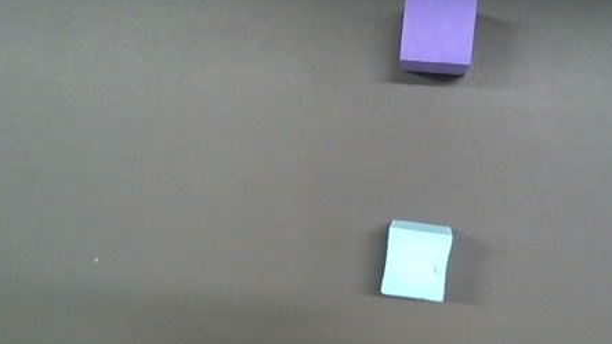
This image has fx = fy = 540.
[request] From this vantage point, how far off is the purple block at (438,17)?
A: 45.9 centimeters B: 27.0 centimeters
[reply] A
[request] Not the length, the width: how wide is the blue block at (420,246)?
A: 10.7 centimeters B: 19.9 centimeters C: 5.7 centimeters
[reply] C
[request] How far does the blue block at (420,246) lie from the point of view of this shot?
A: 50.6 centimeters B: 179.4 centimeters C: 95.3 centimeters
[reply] A
